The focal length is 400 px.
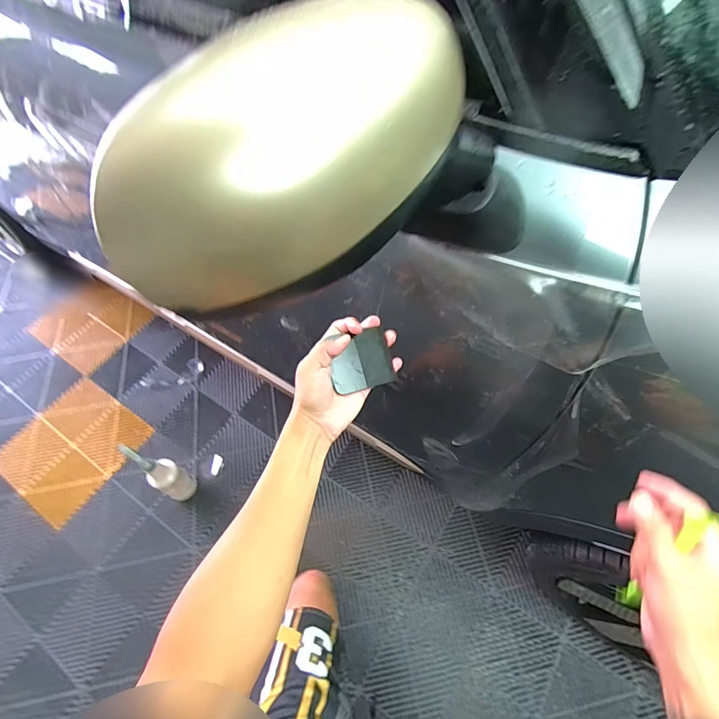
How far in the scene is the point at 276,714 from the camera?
1.446 ft

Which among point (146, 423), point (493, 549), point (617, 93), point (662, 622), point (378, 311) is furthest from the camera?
point (146, 423)

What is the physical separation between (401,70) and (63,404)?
6.217 feet

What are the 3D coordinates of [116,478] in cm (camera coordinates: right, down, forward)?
(-84.9, 41.4, 139.2)

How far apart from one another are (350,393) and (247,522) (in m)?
0.16

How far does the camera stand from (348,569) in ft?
4.01

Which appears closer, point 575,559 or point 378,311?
point 378,311

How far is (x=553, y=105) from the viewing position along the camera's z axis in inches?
14.22

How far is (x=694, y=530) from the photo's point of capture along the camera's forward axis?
0.31m

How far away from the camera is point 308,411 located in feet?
1.29

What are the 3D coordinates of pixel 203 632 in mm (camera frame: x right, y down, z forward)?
(-114, 200, 292)

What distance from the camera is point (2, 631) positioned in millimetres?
1186

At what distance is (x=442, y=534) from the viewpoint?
4.166ft

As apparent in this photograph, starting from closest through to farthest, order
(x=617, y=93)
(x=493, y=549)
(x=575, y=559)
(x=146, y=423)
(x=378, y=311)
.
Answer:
(x=617, y=93) < (x=378, y=311) < (x=575, y=559) < (x=493, y=549) < (x=146, y=423)

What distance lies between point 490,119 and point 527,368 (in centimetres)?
26.6

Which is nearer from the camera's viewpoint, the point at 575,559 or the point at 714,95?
the point at 714,95

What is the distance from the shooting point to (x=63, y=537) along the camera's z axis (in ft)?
4.45

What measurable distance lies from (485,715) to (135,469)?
1.32 m

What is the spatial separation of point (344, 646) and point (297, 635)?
712mm

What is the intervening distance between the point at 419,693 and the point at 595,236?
1236 mm

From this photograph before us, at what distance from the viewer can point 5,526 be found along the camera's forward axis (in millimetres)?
1411

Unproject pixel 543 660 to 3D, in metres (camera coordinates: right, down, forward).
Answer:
(0.510, 0.835, 1.108)
